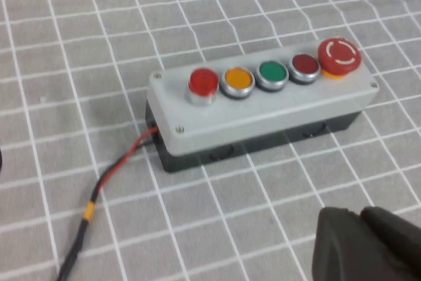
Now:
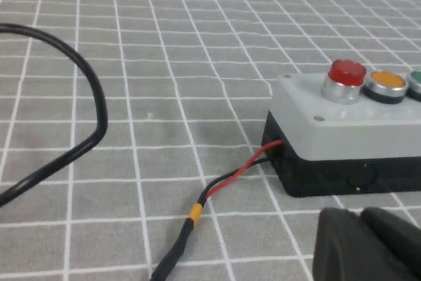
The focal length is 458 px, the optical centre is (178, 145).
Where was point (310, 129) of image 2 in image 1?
[173, 138]
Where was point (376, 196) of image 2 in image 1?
[233, 159]
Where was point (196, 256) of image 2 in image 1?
[92, 244]
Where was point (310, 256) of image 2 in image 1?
[178, 228]
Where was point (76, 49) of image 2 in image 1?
out of view
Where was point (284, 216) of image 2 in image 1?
[161, 194]
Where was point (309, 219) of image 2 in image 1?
[180, 194]
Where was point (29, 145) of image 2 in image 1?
out of view
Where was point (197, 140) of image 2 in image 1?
[89, 122]
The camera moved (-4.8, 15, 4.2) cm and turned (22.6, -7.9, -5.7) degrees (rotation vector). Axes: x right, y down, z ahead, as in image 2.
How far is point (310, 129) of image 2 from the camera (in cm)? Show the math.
Match in image 1: (173, 138)
Lens distortion: small
Without the rotation = (173, 138) rotated by (-22.6, 7.9, 5.7) degrees = (230, 331)
Shift in y = 331 − 129 = 202 px
Pixels from centre = 331 − 145 = 186 px
Depth = (focal length × move down − pixels from centre × move ahead) / shift = (458 × 15 − 186 × 4.2) / 202 = (6870 − 781.2) / 202 = 6088.8 / 202 = 30.1 cm
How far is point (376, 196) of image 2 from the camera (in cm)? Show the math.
Match in image 1: (233, 159)
Lens distortion: small
Without the rotation = (233, 159) rotated by (-22.6, 7.9, 5.7) degrees = (297, 365)
Shift in y = 365 − 196 = 169 px
Pixels from centre = 365 − 145 = 220 px
Depth = (focal length × move down − pixels from centre × move ahead) / shift = (458 × 15 − 220 × 4.2) / 169 = (6870 − 924) / 169 = 5946 / 169 = 35.2 cm
